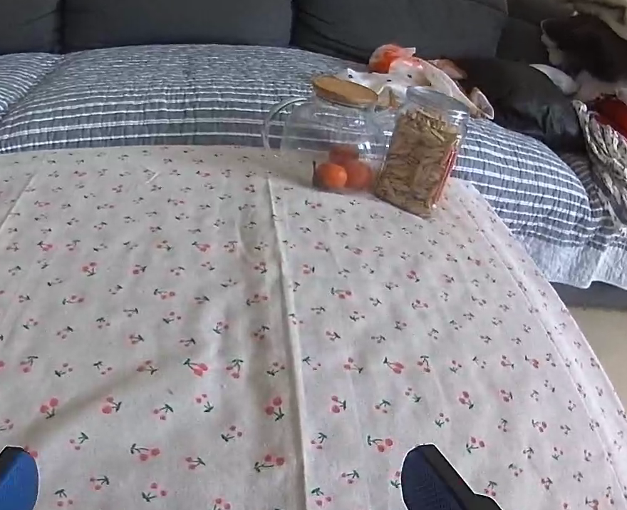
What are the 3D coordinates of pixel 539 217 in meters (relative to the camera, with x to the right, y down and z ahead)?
(0.455, -0.089, 0.796)

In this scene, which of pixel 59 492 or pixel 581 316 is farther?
pixel 581 316

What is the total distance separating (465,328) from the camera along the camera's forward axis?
0.399 metres

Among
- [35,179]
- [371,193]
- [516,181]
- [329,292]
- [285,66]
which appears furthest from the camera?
[285,66]

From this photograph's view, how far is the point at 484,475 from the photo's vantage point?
0.270 m

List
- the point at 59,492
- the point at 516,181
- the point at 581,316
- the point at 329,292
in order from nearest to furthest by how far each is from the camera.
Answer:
the point at 59,492, the point at 329,292, the point at 516,181, the point at 581,316

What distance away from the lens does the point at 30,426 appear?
8.91 inches

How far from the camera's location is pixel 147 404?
262 mm

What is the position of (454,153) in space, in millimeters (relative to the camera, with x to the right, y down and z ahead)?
(177, -127, 516)

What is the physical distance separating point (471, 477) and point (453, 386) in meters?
0.083

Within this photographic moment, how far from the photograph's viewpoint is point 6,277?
0.328 meters

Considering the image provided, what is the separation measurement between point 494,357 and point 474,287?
0.098 meters

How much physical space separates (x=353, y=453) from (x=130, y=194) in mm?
372

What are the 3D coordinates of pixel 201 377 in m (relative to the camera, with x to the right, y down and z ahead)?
(-0.078, 0.086, 0.291)

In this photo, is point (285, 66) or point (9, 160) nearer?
point (9, 160)

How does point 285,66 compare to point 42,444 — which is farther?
point 285,66

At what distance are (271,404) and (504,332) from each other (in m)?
0.255

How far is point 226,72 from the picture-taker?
0.737 meters

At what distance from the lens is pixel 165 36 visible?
92.2cm

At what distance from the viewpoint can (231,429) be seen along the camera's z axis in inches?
10.50

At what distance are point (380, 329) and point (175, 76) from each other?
569 mm

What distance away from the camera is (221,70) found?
2.441 ft

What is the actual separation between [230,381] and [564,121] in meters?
0.966
